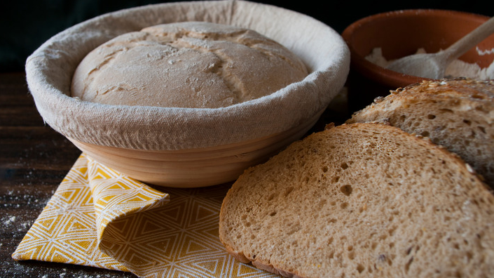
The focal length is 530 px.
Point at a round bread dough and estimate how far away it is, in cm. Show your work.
Pixel: (186, 68)
Endpoints: (75, 72), (300, 62)
Span in pixels = √((300 − 75)² + (72 − 62)²) = 225 px
Actual span ≈ 16.5 cm
Distance = focal length × actual span / span in pixels = 530 × 16.5 / 225 = 38.9 cm
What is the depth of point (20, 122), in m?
0.532
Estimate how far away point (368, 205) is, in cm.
32.2
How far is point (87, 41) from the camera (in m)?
0.472
